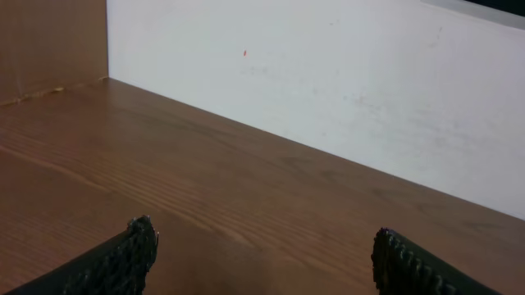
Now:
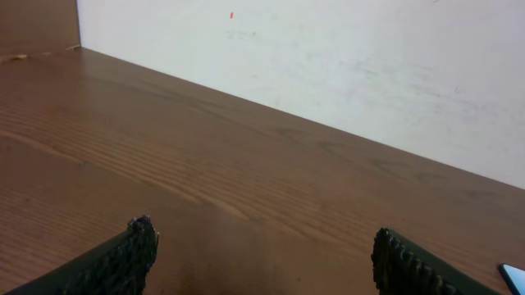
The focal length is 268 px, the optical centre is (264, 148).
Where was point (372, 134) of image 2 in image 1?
[375, 164]
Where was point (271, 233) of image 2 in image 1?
[275, 261]
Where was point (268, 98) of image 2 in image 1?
[277, 128]
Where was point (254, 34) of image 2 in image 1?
[265, 70]
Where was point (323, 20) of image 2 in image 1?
[328, 60]
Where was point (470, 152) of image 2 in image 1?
[470, 183]
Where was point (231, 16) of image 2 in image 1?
[244, 54]
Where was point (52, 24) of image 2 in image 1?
[85, 60]
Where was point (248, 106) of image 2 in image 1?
[258, 135]
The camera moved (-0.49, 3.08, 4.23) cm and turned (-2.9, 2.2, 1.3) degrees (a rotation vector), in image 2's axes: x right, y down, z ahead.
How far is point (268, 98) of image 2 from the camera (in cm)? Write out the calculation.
Same point in image 1: (277, 128)
Lens distortion: small
Corrected for the turn = (277, 128) rotated by (2.9, -2.2, -1.3) degrees = (266, 114)
Shift in y = 114 - 98 = 16 px
Pixels from centre = 114 - 148 = -34 px
Depth = (focal length · move down - pixels from centre · move ahead) / shift = (268 · 3.08 - (-34) · 4.23) / 16 = (825.44 - (-143.82)) / 16 = 969.26 / 16 = 60.6 cm
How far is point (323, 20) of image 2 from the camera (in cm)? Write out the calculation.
Same point in image 1: (328, 60)
Lens distortion: small
Corrected for the turn = (328, 60) rotated by (2.9, -2.2, -1.3) degrees = (316, 44)
Shift in y = 44 - 20 = 24 px
Pixels from centre = 44 - 148 = -104 px
Depth = (focal length · move down - pixels from centre · move ahead) / shift = (268 · 3.08 - (-104) · 4.23) / 24 = (825.44 - (-439.92)) / 24 = 1265.36 / 24 = 52.7 cm
